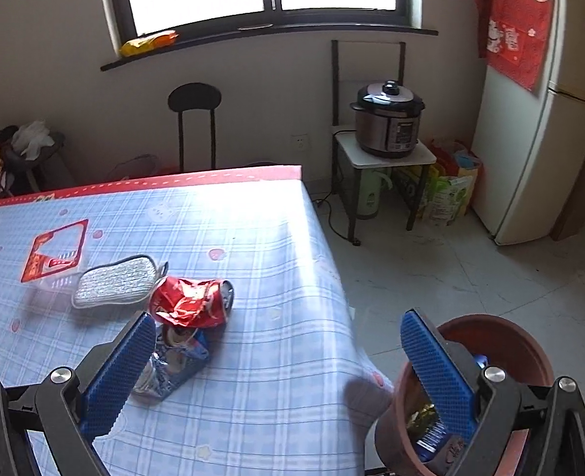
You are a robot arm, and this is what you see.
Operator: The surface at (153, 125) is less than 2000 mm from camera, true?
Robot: yep
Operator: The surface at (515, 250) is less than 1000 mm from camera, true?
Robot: nope
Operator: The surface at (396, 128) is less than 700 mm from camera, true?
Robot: nope
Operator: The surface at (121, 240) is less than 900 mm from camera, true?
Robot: yep
